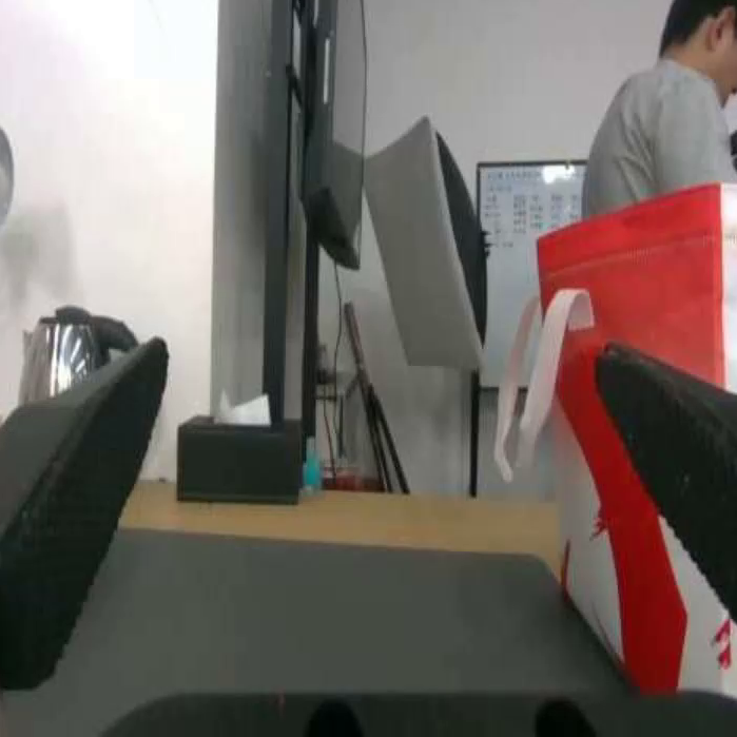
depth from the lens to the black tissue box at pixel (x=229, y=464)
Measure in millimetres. 848 millimetres.
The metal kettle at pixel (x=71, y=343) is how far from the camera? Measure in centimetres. 85.6 centimetres.
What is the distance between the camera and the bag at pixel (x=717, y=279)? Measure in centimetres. 31.7 centimetres.
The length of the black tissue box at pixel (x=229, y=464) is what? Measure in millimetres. 200 millimetres.
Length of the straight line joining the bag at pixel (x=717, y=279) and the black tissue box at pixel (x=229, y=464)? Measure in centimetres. 69.4 centimetres.
